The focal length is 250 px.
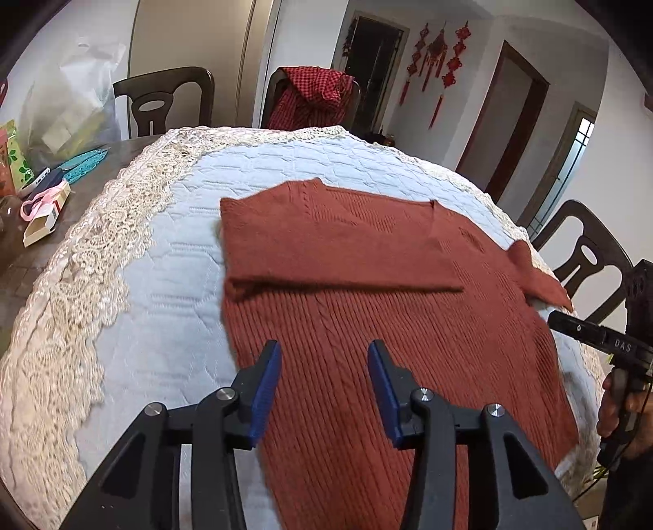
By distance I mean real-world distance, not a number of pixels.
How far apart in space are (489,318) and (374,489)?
0.196 metres

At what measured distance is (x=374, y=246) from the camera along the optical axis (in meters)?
0.247

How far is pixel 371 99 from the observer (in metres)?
3.015

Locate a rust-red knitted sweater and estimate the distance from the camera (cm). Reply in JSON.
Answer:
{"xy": [367, 285], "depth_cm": 20.6}

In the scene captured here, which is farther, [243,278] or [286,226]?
[286,226]

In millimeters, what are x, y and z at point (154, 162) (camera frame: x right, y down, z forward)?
(-285, -199, 321)

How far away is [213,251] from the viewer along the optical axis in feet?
0.677

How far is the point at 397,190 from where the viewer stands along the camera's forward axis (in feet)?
1.240

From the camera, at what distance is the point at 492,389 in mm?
152

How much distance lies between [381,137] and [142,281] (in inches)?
141.12

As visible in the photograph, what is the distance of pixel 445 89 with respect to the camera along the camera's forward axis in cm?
180.0

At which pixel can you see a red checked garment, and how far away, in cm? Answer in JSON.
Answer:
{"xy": [314, 97], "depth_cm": 79.0}

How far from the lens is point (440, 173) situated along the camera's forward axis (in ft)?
1.748

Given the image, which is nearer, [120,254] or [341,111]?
[120,254]

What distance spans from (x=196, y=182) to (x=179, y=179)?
30mm

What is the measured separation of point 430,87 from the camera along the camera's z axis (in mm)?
2016

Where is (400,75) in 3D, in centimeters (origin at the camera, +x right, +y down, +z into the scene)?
(104.6, -277.3, 243.2)

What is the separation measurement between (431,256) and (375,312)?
12.1 cm

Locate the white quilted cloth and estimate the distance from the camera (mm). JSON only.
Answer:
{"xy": [183, 244], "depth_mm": 205}

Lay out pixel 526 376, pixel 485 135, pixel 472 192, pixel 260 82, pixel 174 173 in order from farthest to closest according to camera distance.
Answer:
pixel 485 135
pixel 260 82
pixel 472 192
pixel 174 173
pixel 526 376
